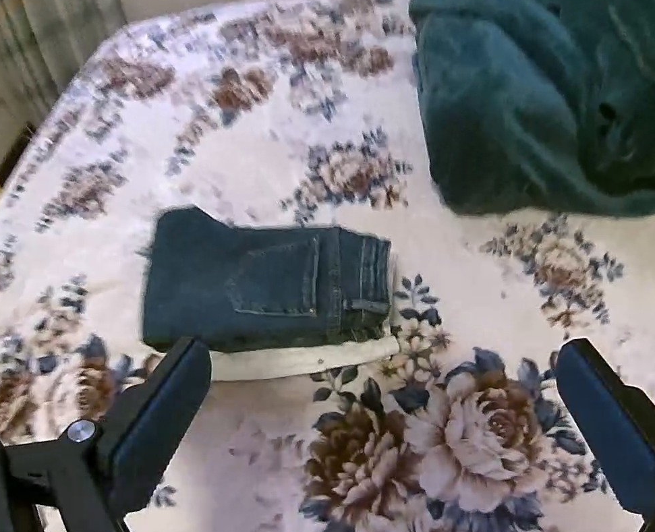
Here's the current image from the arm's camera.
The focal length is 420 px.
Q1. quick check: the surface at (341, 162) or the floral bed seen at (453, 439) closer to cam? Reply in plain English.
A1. The floral bed seen at (453, 439), I think.

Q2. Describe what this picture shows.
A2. A folded pair of dark jeans lies on something flat and whitish on a flower-patterned bed, with a dark green blanket to the upper right and two black gripper fingers in the foreground.

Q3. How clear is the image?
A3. It is somewhat soft and grainy, but the main things are easy to make out.

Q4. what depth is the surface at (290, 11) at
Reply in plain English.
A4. It's roughly 114.6 cm from the lens.

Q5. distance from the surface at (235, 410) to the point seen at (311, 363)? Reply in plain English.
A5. ~13.2 cm

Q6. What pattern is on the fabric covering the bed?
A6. It has bunches of brown and pinkish flowers with dark bluish leaves on a pale background.

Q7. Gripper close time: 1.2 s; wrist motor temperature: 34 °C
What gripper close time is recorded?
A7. 1.2 s

